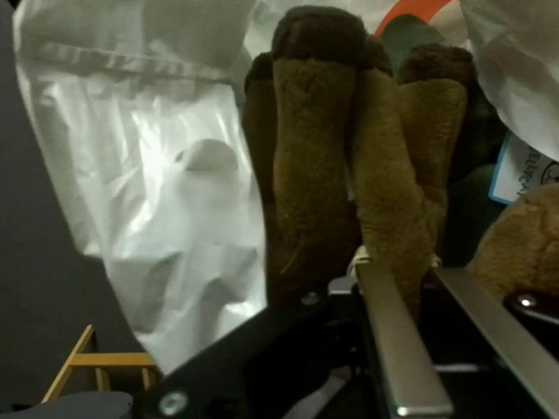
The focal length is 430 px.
Question: What's the spatial distance between the point at x=20, y=132 and the point at x=106, y=352, in m?
Answer: around 1.06 m

Question: What's the spatial distance between the point at x=71, y=374 and the point at x=438, y=282, in m?
Answer: around 2.30 m

Question: What's the spatial distance between the point at x=541, y=384 and the point at x=121, y=365, in m?
Answer: around 2.09 m

Question: Tell me the distance from the camera to the point at x=106, y=352. Measure in m.
Answer: around 2.09 m

